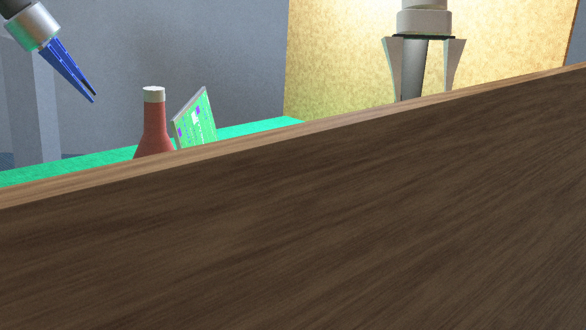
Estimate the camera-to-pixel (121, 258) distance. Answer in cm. About 22.6 cm.
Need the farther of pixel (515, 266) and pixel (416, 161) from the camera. Pixel (515, 266).
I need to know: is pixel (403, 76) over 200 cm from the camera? No.
